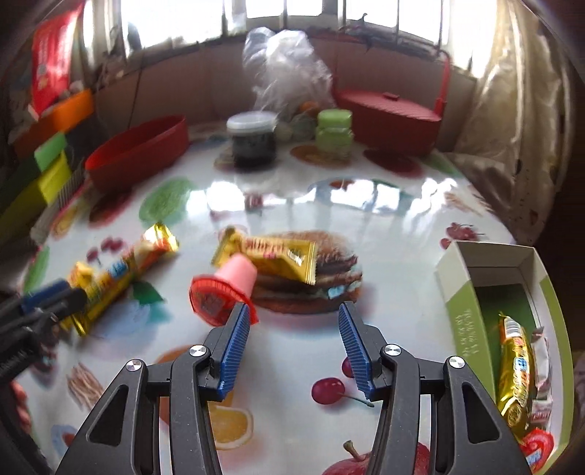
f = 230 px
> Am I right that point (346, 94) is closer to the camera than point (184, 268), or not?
no
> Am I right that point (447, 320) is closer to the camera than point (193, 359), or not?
no
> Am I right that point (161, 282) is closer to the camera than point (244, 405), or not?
no
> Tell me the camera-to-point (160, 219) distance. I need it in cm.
22.3
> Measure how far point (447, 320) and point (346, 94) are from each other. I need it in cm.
39.4
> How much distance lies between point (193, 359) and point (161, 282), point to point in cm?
12.7
